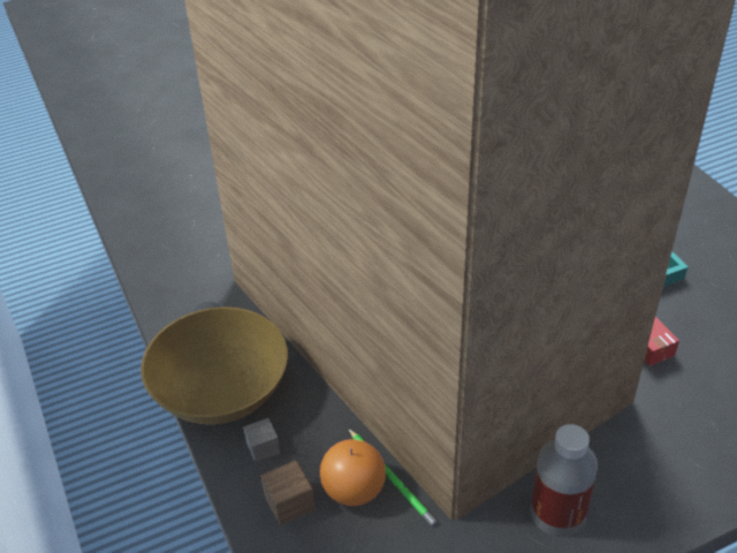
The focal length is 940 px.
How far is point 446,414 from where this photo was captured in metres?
0.857

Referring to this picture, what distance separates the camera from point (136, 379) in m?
2.258

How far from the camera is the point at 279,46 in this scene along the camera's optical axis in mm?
818

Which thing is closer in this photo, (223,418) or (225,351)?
(223,418)

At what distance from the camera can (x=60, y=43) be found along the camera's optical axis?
1.697 m

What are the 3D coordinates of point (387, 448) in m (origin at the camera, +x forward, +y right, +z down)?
(1.019, 0.020, 0.186)

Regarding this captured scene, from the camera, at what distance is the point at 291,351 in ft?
3.703

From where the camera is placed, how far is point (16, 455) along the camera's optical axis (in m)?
1.351

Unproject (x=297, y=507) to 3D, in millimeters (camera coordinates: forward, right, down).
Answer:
(949, -72, 233)

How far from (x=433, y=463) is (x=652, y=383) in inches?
11.94

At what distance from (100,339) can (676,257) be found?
1585mm

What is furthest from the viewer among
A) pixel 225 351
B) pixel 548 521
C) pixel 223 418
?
pixel 225 351

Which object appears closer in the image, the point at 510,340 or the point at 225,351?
the point at 510,340

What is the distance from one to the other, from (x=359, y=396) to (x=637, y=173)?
1.298ft

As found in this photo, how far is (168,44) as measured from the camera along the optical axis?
5.511 ft

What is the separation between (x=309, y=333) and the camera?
1.070 meters

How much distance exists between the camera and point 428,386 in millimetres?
862

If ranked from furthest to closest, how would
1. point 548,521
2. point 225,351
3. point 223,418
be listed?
point 225,351 > point 223,418 > point 548,521

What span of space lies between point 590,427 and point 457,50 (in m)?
0.552

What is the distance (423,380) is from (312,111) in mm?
264

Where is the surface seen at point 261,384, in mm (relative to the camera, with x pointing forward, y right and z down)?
(1081, -123, 124)

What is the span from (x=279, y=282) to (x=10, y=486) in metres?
0.439
